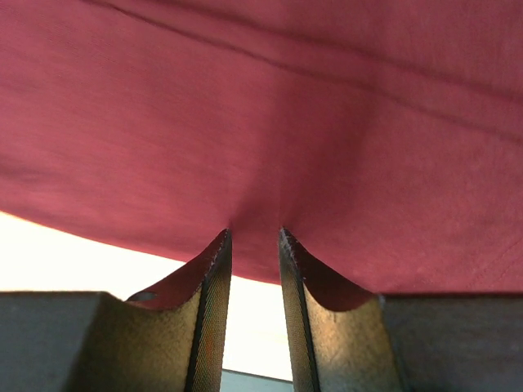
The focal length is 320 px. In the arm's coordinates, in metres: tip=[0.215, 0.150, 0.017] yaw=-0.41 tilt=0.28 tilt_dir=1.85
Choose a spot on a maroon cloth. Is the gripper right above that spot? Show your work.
Maroon cloth: at (356, 124)
Spot straight below the gripper: (257, 232)
Error right in the picture ~ 0.035 m
Error up in the picture ~ 0.059 m
Picture right, in the arm's axes = (cos(yaw), sin(yaw)) = (cos(-0.41), sin(-0.41)) = (0.917, -0.399)
Picture up, in the arm's axes = (-sin(yaw), cos(yaw)) = (0.399, 0.917)
Move = error right * picture right + error up * picture up = 0.035 * (0.917, -0.399) + 0.059 * (0.399, 0.917) = (0.056, 0.040) m
New position = tip + move = (0.215, 0.150) + (0.056, 0.040) = (0.271, 0.190) m
Distance to move = sqrt(0.056**2 + 0.040**2) = 0.069 m
Lined up (within 0.02 m)? 0.069 >= 0.02, so no
